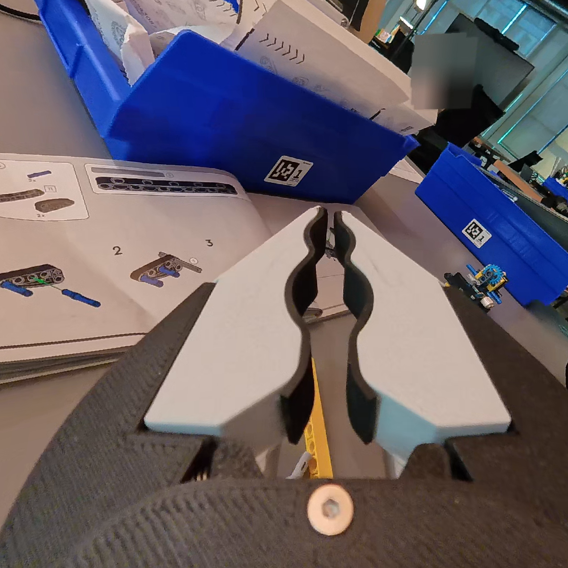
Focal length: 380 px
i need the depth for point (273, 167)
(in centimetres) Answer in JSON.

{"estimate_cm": 31}

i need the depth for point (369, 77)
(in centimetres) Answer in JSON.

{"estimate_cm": 26}

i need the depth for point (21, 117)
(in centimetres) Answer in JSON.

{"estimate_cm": 24}

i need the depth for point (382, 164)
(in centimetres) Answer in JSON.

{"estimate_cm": 38}

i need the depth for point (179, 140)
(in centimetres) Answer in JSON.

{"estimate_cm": 25}

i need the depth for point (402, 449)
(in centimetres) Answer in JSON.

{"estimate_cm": 7}

